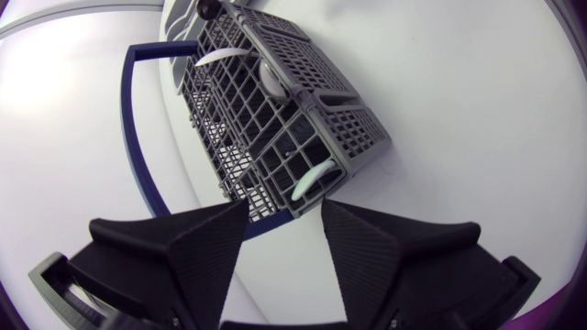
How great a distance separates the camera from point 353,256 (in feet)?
0.221

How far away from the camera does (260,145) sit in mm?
168

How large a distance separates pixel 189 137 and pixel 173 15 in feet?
1.249

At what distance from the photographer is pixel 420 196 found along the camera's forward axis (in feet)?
0.625

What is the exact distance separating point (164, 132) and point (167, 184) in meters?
0.203

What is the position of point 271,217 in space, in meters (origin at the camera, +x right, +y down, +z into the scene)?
(-0.009, 0.050, 0.145)

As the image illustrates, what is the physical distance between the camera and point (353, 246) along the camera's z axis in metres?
0.068

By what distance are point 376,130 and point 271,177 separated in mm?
110

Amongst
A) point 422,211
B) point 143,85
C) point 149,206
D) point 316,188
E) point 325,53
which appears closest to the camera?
point 149,206

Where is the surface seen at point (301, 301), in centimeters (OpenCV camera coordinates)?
(3.6, 33.6, 37.1)

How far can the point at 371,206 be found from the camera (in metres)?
0.236

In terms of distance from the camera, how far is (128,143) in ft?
0.366

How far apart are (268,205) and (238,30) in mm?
159

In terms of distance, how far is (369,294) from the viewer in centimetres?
5.1

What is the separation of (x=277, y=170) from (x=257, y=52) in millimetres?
95

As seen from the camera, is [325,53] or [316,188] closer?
[316,188]

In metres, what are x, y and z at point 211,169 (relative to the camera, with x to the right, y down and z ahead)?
(-0.186, 0.050, 0.502)

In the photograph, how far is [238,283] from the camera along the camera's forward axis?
55.7 centimetres

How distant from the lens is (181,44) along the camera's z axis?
0.194 meters

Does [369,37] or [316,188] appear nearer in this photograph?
[316,188]

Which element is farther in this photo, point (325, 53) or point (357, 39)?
point (325, 53)

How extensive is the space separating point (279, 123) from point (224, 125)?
72mm

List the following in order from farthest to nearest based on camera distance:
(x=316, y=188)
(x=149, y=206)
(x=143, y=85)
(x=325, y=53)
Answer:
(x=143, y=85), (x=325, y=53), (x=316, y=188), (x=149, y=206)
